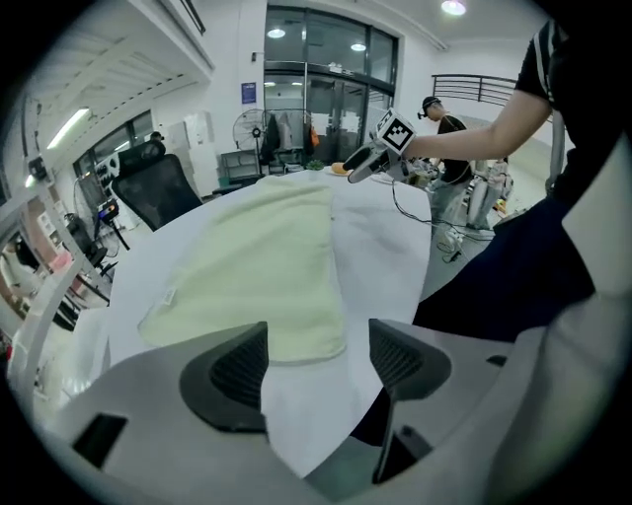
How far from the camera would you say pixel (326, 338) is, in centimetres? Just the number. 16.6
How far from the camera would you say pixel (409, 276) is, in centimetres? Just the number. 23.8
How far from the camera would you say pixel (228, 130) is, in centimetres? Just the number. 219.2
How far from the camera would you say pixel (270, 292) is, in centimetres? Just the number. 21.2
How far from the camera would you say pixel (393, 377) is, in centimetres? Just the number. 5.9
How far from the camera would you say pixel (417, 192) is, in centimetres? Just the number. 59.4
